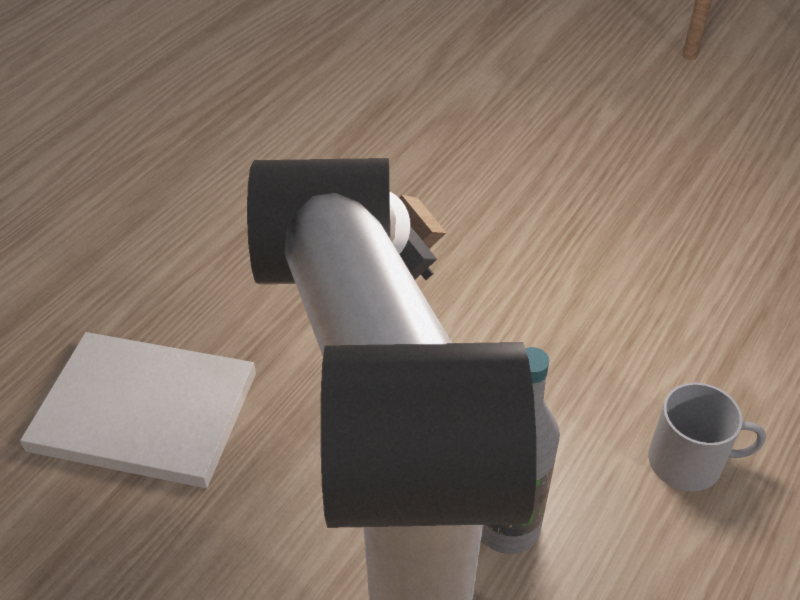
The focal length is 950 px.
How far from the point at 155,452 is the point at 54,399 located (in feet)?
0.534

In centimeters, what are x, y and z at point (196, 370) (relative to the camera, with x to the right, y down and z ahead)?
(-26.3, 9.1, 122.6)

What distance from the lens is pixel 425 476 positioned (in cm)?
50.2

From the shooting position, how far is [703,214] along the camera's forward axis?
1.461 m

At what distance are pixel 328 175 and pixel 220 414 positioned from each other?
505 mm

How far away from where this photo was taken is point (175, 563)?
42.08 inches

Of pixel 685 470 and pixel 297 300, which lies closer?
pixel 685 470

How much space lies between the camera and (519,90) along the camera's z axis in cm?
168.7

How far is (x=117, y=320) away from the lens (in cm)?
131.9

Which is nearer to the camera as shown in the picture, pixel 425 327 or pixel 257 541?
pixel 425 327

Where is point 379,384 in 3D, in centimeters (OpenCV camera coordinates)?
(-1.1, 4.6, 51.1)

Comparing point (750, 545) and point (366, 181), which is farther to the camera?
point (750, 545)

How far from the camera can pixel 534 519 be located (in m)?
1.030

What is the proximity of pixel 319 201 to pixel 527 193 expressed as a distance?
2.623 feet

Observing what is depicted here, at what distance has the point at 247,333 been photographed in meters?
1.302

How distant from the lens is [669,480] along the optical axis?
1128 mm

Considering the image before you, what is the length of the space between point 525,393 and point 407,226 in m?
0.412

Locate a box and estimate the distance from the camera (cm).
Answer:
[142, 409], 118.5 cm
